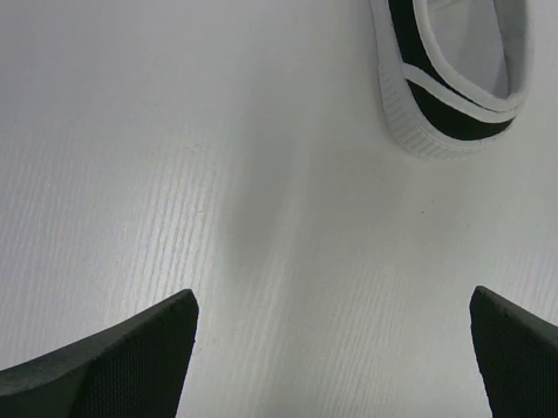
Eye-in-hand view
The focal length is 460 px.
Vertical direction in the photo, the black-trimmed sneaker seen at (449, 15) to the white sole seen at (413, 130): down.
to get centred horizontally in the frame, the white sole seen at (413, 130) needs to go left.
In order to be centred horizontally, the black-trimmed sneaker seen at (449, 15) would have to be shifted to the left.
